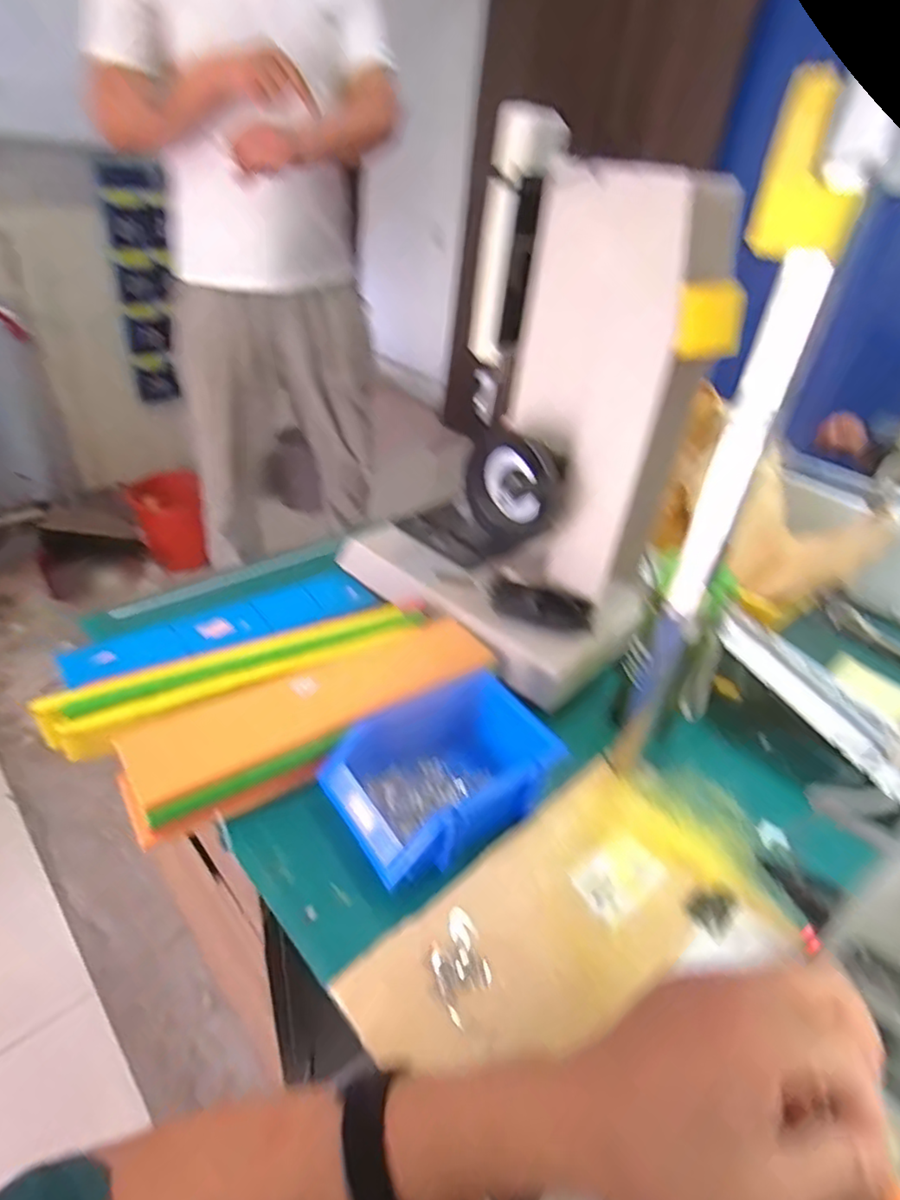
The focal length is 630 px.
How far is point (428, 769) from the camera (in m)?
0.518
